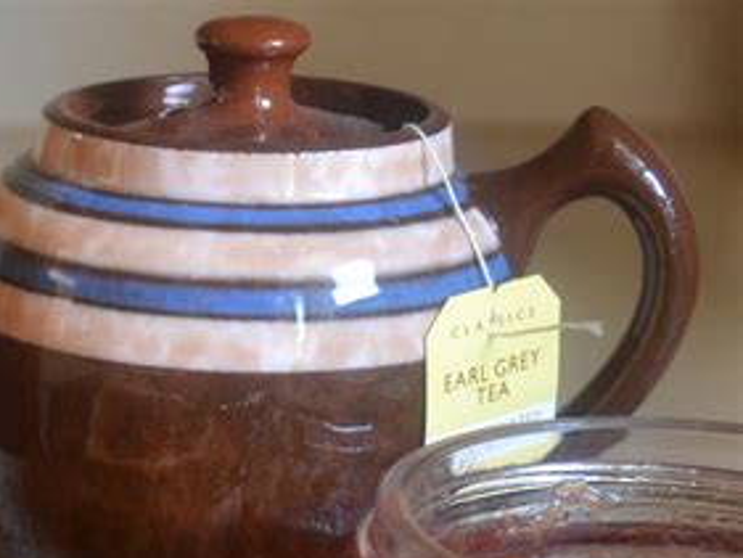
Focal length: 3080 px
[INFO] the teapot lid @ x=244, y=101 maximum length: 80 millimetres
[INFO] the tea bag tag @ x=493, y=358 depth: 643 millimetres
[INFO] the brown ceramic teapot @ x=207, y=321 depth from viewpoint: 616 millimetres
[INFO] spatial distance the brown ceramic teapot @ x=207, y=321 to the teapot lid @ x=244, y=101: 52 millimetres
